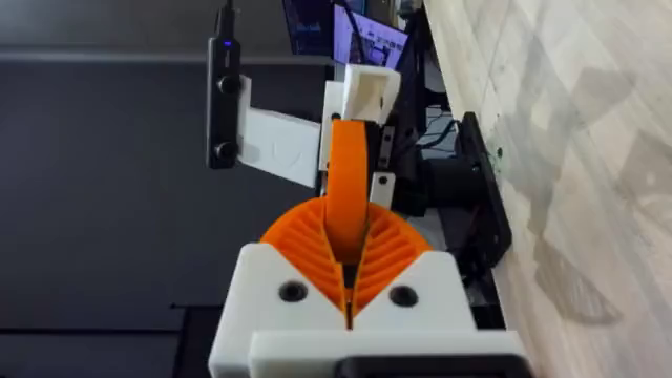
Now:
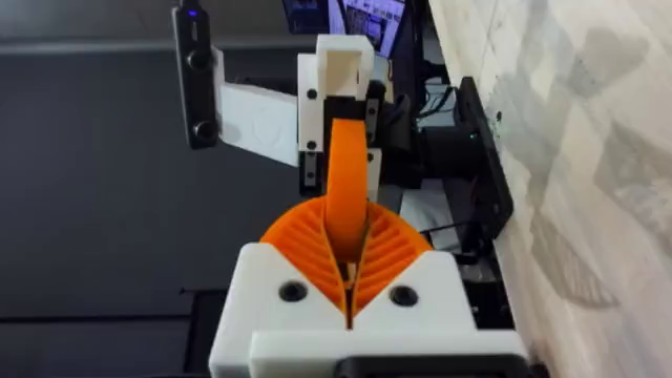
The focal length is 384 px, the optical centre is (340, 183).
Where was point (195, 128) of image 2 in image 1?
[217, 149]
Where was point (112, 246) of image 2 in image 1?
[104, 257]
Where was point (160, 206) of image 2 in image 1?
[154, 218]
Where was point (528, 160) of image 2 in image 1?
[527, 193]
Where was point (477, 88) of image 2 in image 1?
[478, 124]
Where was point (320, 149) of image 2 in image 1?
hidden
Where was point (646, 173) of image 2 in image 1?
[634, 215]
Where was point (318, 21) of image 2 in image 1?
[321, 43]
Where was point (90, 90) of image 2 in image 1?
[91, 101]
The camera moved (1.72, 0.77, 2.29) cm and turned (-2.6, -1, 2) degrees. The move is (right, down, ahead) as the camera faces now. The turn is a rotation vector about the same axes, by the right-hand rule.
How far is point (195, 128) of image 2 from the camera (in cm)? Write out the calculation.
Match in image 1: (217, 149)
Lens distortion: small
With the camera's turn undone = (217, 149) rotated by (2.6, 1, -2) degrees = (222, 136)
Parallax in x = 222 − 195 = 27 px
Pixels from centre = 222 − 340 = -118 px
Depth = (focal length × move right − pixels from centre × move ahead) / parallax = (384 × 1.72 − (-118) × 2.29) / 27 = (660.48 − (-270.22)) / 27 = 930.7 / 27 = 34.5 cm
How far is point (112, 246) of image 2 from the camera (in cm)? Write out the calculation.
Match in image 1: (104, 257)
Lens distortion: small
With the camera's turn undone = (104, 257) rotated by (2.6, 1, -2) degrees = (117, 246)
Parallax in x = 117 − 112 = 5 px, too small to triangulate
Depth by eye ≈ 246.8 cm
